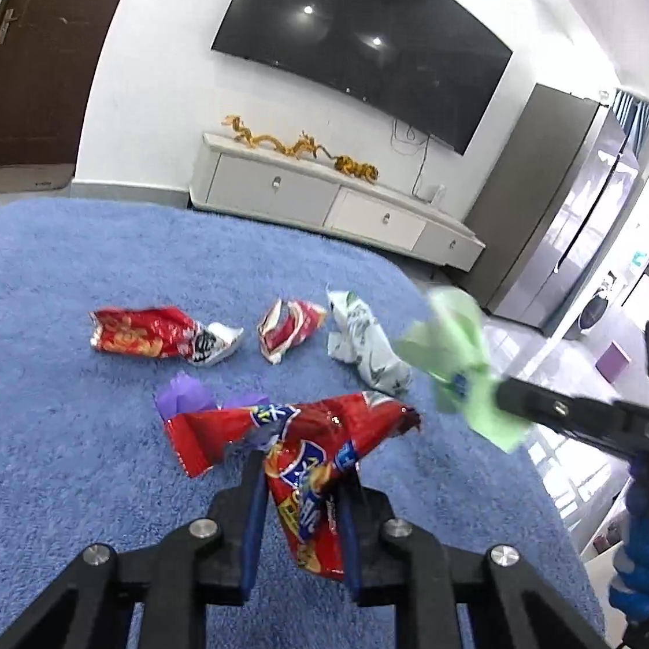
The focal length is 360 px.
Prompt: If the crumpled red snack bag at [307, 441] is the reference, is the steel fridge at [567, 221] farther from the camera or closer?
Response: farther

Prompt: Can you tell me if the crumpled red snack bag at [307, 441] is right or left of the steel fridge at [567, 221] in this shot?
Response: left

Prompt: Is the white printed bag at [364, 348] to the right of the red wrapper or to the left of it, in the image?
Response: right

